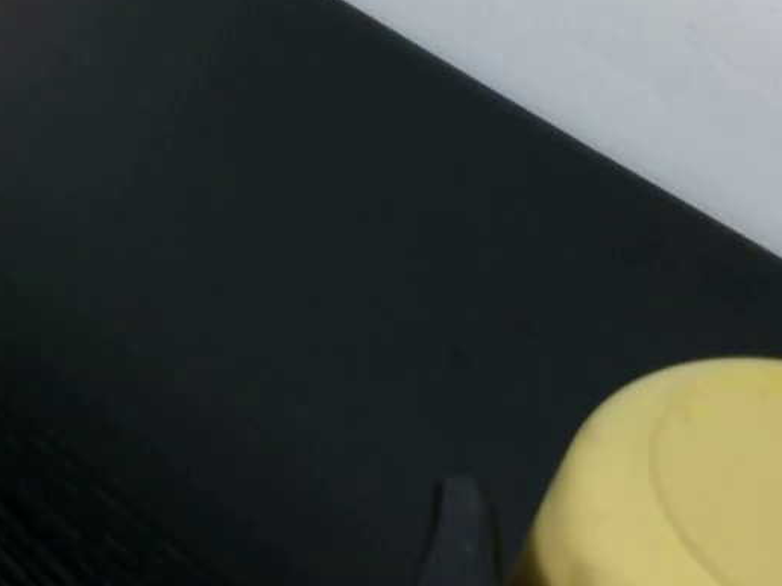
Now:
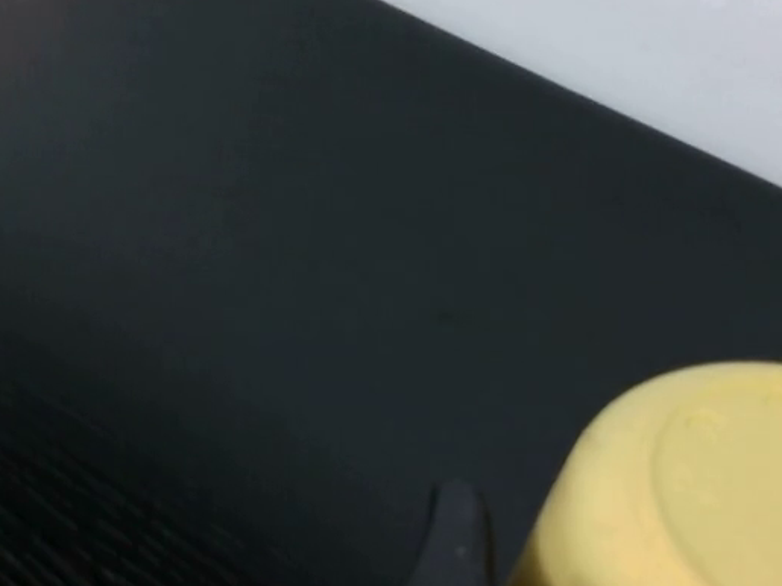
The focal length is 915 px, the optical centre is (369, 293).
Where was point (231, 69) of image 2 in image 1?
[260, 89]
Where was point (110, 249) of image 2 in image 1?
[131, 258]
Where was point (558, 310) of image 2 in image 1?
[568, 354]
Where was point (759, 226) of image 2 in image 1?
[762, 289]
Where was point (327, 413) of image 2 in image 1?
[340, 439]
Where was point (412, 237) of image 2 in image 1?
[430, 271]
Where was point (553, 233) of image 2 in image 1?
[566, 278]
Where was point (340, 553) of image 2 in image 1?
[347, 579]
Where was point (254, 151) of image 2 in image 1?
[279, 172]
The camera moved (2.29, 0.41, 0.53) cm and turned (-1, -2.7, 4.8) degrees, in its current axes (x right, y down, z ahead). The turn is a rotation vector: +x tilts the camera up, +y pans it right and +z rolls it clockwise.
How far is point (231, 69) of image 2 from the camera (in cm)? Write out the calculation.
Match in image 1: (260, 89)
Lens distortion: small
Without the rotation = (260, 89) rotated by (1, 2.7, -4.8) degrees = (286, 81)
Disparity in x = 286 - 231 = 55 px
Pixels from centre = 286 - 369 = -83 px
Depth = (focal length * move right - pixels from centre * move ahead) / disparity = (915 * 2.29 - (-83) * 0.53) / 55 = (2095.35 - (-43.99)) / 55 = 2139.34 / 55 = 38.9 cm
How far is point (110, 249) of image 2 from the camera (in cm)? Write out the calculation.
Match in image 1: (131, 258)
Lens distortion: small
Without the rotation = (131, 258) rotated by (1, 2.7, -4.8) degrees = (174, 261)
Disparity in x = 174 - 110 = 64 px
Pixels from centre = 174 - 369 = -195 px
Depth = (focal length * move right - pixels from centre * move ahead) / disparity = (915 * 2.29 - (-195) * 0.53) / 64 = (2095.35 - (-103.35)) / 64 = 2198.7 / 64 = 34.4 cm
